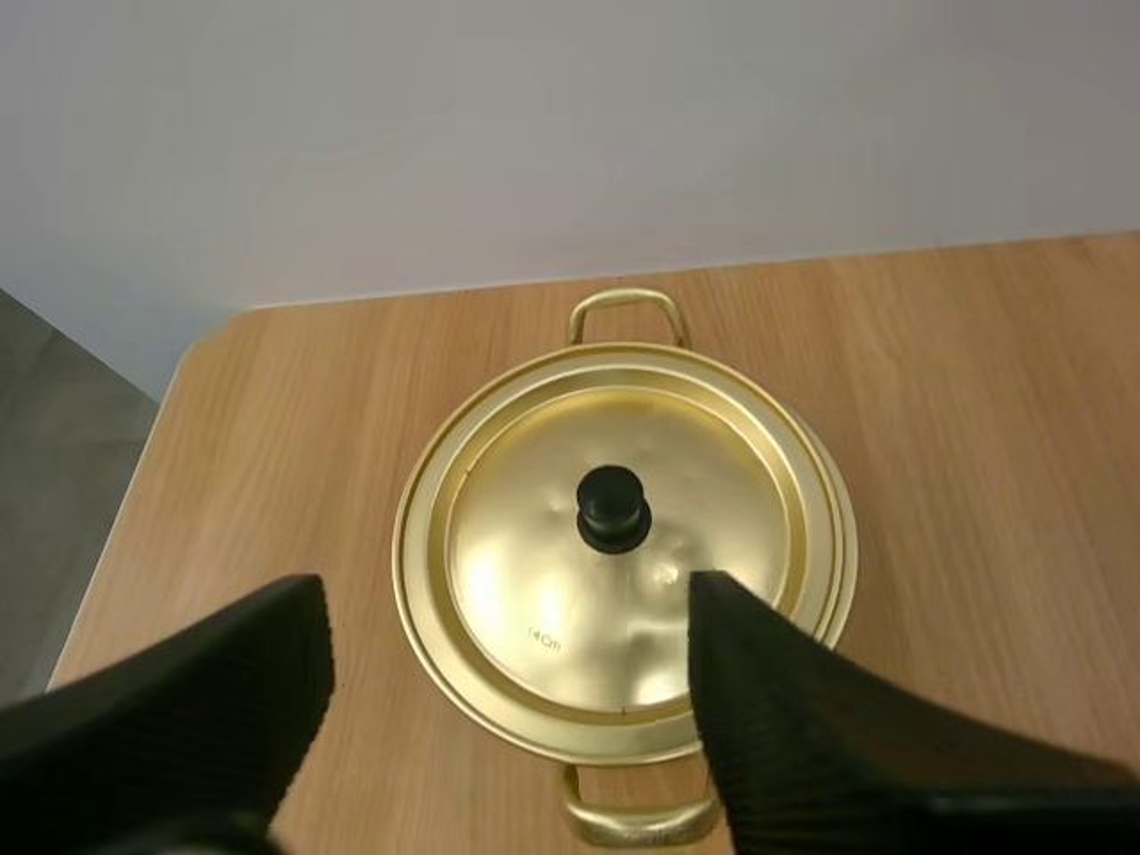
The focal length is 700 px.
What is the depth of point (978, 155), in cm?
34.3
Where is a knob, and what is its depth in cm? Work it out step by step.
Pixel: (613, 508)
Edges: (614, 465), (614, 554)
Size in the image = 554 - 465 = 89 px
True size ≈ 3.3 cm
Distance = focal length * true size / size in the image = 700 * 3.3 / 89 = 26.0 cm
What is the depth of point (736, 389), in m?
0.288
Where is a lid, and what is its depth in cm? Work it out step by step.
Pixel: (588, 588)
Edges: (477, 722), (794, 417)
Size in the image = sqrt((794 - 477)^2 + (722 - 417)^2) = 440 px
True size ≈ 16.4 cm
Distance = focal length * true size / size in the image = 700 * 16.4 / 440 = 26.1 cm
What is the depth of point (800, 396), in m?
0.363
